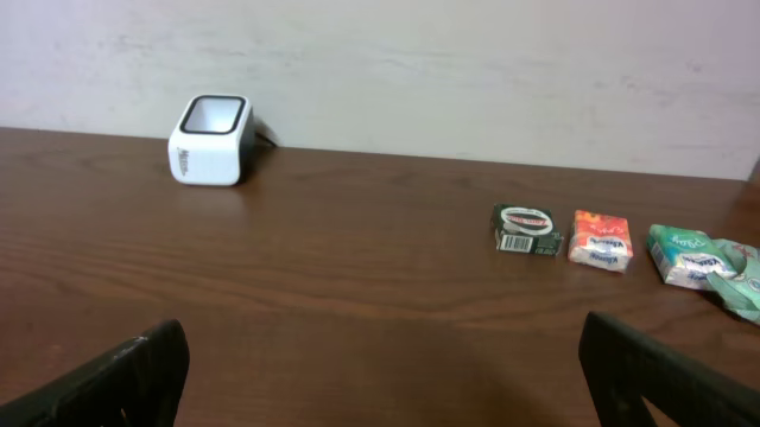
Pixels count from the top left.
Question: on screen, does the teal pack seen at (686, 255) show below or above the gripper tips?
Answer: Above.

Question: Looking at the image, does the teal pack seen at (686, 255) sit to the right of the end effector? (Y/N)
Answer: Y.

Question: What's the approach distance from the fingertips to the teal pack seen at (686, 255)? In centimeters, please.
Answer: 24.7 cm forward.

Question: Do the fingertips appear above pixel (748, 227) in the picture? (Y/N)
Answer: N.

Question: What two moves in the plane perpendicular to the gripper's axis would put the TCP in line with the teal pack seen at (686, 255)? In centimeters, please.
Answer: 29.7 cm right / 12.0 cm down.

